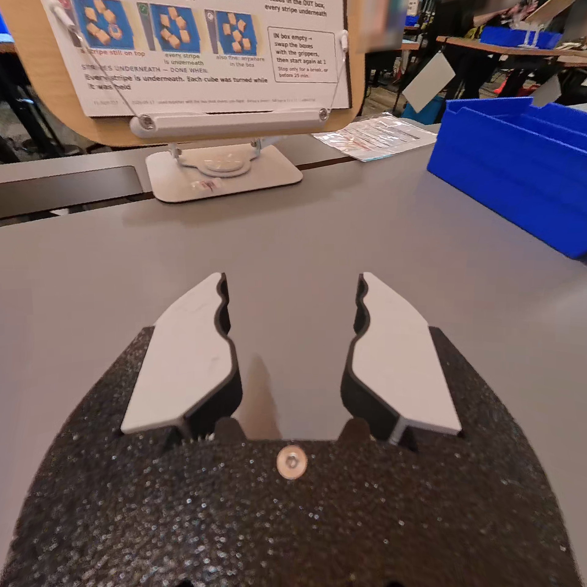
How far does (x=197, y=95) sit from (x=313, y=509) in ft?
1.078

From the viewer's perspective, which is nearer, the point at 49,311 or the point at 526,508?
the point at 526,508

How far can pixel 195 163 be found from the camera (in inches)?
15.52

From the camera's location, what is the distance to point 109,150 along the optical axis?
1929 mm

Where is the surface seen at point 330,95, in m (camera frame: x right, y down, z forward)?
(0.046, -0.241, 0.300)

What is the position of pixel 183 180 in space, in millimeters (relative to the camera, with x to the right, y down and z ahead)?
(-163, -169, 367)

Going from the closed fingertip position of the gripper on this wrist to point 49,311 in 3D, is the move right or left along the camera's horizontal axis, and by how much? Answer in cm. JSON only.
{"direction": "left", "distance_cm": 21.2}

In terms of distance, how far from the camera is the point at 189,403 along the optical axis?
0.208ft

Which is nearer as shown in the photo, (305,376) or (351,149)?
(305,376)

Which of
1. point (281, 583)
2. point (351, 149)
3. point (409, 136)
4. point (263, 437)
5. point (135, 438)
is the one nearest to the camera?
point (281, 583)

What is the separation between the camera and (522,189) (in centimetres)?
33.2

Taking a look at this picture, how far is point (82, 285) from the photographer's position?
9.25 inches

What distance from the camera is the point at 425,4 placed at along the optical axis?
141.67 inches

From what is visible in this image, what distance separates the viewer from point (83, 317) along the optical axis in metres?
0.213

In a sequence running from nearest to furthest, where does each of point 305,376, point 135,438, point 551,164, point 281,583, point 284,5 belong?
point 281,583, point 135,438, point 305,376, point 284,5, point 551,164

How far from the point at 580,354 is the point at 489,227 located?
194 millimetres

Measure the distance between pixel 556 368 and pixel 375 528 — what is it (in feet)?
0.896

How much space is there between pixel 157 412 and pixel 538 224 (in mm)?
466

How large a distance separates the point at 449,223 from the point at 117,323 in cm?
41.5

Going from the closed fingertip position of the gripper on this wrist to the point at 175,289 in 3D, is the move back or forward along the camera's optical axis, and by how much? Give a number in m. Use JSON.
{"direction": "forward", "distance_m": 0.096}

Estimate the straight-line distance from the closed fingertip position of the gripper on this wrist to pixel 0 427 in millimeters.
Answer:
212

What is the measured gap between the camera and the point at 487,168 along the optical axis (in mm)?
363

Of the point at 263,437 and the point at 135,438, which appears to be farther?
the point at 263,437

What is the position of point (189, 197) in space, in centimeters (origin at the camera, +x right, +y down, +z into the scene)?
(-14.4, -13.3, 33.9)

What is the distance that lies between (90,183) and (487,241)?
553 millimetres

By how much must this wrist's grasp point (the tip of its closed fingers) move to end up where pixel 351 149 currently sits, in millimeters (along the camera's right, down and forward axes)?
(117, -278, 352)

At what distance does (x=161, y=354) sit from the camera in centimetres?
7.7
